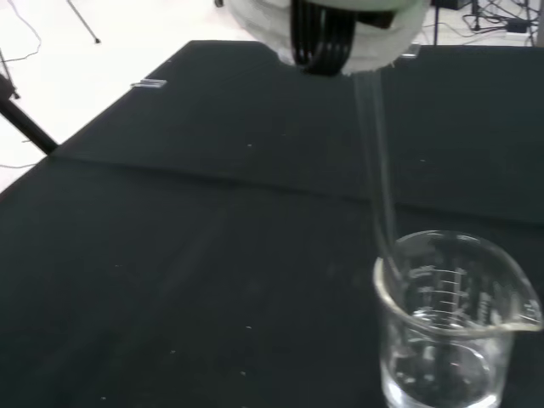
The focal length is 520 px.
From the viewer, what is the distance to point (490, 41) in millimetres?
2374

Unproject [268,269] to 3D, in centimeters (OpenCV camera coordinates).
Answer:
(-0.5, 5.0, 40.4)

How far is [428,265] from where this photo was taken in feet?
0.916

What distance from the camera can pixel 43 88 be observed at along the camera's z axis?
8.589ft

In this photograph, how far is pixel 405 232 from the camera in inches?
16.35

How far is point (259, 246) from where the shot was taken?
1.398 feet

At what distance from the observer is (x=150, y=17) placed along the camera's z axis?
10.621 ft

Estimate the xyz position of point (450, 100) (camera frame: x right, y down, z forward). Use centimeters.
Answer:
(19.0, -11.3, 56.7)

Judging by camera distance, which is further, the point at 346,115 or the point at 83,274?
the point at 346,115

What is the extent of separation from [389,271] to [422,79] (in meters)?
0.408

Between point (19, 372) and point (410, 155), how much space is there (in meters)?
0.372

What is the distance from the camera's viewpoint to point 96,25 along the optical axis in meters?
3.255

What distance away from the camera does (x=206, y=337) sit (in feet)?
1.183

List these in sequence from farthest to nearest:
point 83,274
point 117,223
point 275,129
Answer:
point 275,129
point 117,223
point 83,274

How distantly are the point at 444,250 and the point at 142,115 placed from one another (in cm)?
46.4

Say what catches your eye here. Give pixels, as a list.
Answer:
- glass rod [378,178]

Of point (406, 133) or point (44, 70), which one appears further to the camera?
point (44, 70)

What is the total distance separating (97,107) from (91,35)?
993 millimetres
